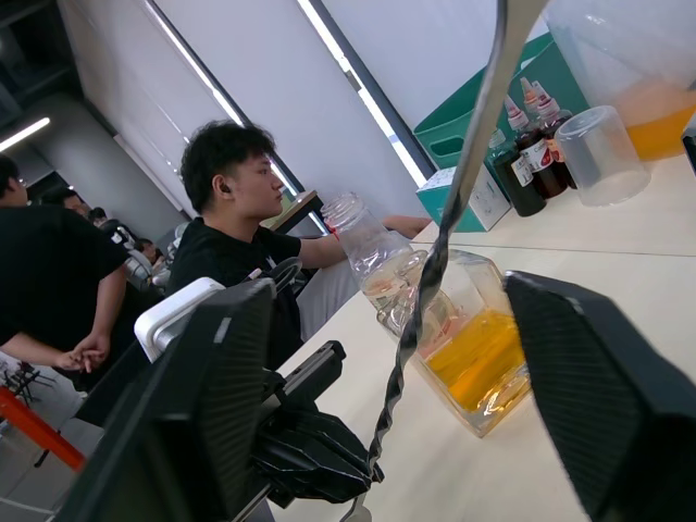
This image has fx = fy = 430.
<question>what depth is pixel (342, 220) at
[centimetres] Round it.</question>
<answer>Around 38 cm.</answer>
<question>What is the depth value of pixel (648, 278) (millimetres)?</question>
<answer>Around 350 mm.</answer>
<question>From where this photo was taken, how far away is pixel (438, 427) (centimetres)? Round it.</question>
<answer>Around 36 cm.</answer>
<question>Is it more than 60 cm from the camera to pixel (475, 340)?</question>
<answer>Nope.</answer>
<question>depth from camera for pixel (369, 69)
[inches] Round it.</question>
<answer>Around 56 in.</answer>
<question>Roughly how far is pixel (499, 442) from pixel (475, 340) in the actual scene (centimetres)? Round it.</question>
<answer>Around 8 cm.</answer>
